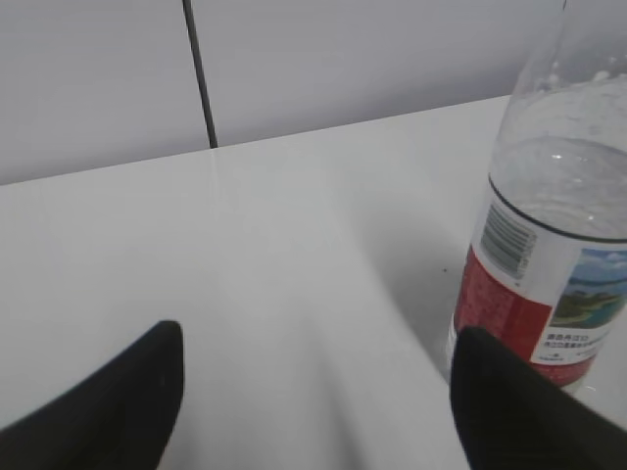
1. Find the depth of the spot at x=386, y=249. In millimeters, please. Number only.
329
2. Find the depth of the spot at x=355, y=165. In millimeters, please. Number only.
414
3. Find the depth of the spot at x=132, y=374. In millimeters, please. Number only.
90
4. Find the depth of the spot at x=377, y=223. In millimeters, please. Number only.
350
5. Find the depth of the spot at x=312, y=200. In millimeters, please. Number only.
377
